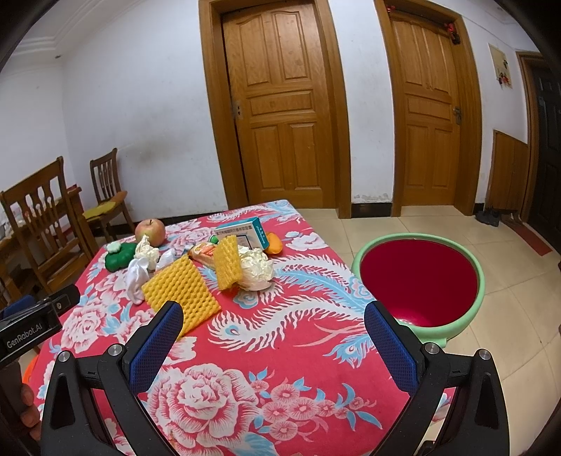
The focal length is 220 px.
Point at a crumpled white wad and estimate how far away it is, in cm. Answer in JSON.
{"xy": [256, 268], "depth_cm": 27.1}
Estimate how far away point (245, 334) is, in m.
0.225
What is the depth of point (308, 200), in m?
1.859
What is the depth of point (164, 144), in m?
1.493
